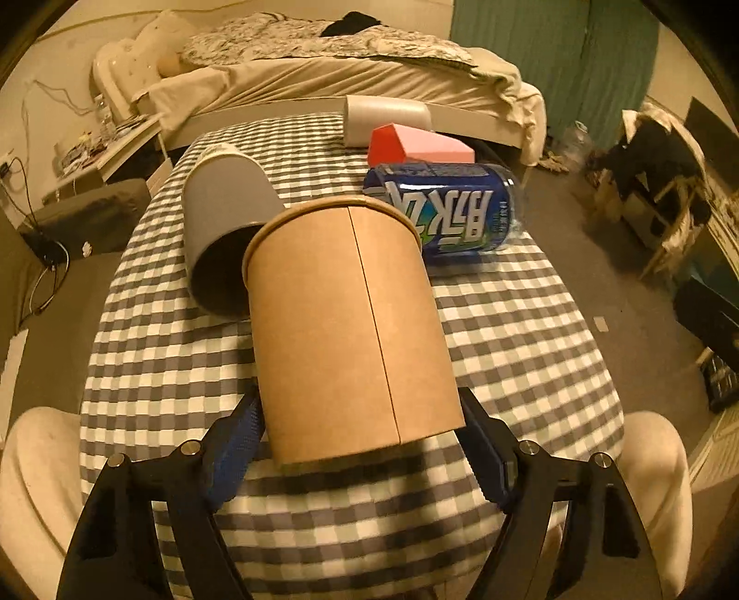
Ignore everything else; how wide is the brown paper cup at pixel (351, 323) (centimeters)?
6.9 centimeters
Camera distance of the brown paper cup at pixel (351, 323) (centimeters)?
8.5 centimeters
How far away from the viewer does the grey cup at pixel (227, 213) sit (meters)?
0.127 meters
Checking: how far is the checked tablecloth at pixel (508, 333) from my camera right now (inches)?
6.8 inches
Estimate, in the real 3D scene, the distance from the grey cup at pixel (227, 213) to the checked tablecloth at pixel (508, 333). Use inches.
7.3 inches
